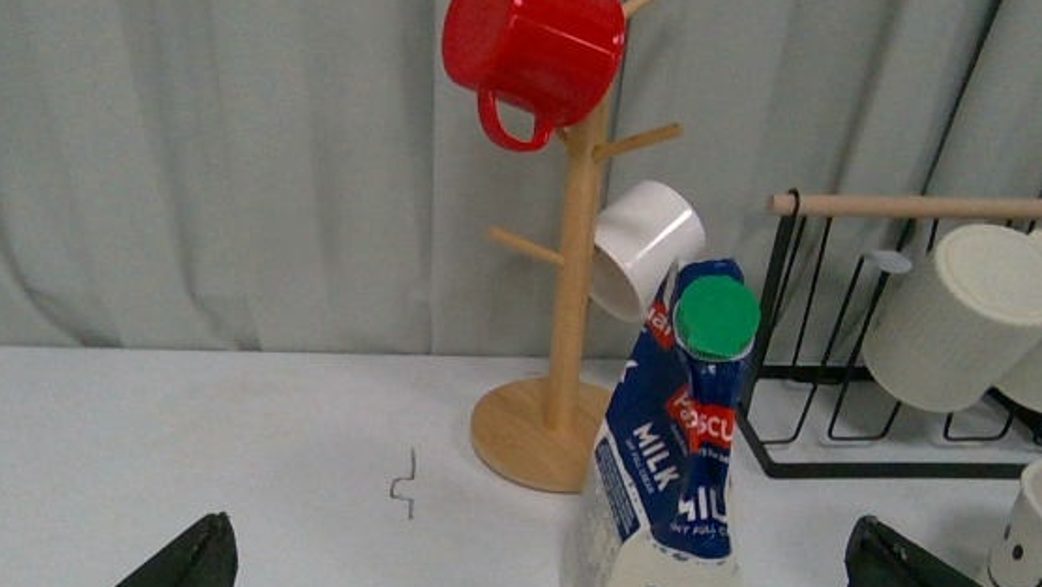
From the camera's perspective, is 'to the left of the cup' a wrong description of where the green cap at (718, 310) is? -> Yes
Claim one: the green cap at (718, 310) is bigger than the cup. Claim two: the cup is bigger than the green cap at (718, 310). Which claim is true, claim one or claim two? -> Claim two
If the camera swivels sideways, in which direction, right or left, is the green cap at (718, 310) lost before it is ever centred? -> Left
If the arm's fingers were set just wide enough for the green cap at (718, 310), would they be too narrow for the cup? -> Yes
